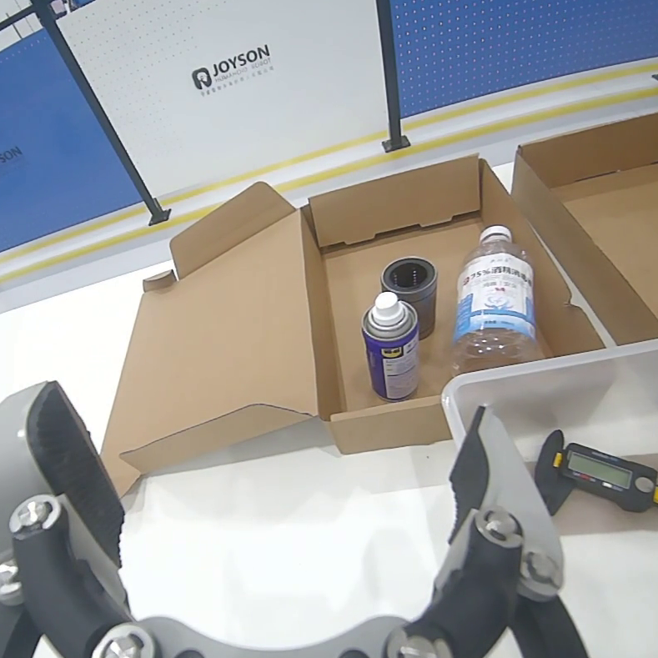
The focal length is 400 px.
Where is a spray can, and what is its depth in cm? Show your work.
Pixel: (392, 332)
Endpoints: (366, 346), (418, 346)
Apparent size = 418 - 366 = 52 px
Actual size ~ 4.1 cm
Depth = focal length * actual size / apparent size = 400 * 4.1 / 52 = 31.5 cm
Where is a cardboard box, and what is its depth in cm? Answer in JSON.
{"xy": [248, 341], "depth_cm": 41.9}
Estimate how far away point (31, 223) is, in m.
2.647
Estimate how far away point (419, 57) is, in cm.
193.5
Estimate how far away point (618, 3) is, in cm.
167.8
